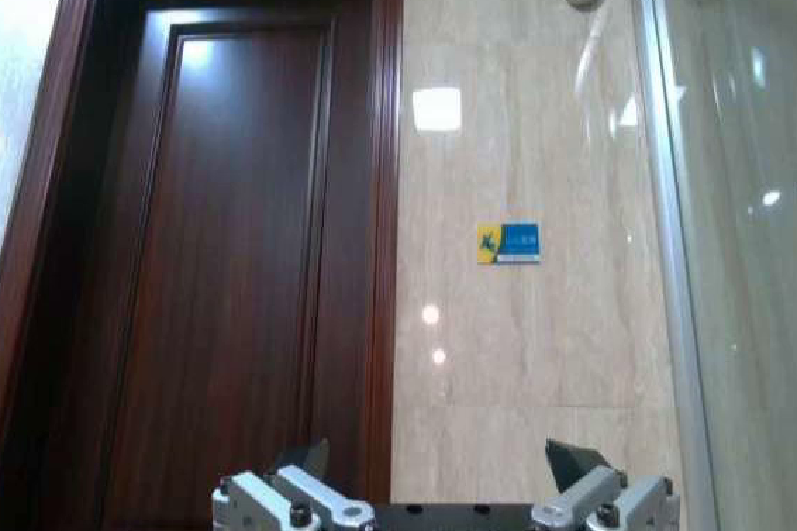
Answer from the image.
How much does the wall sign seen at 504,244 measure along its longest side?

About 11.2 cm.

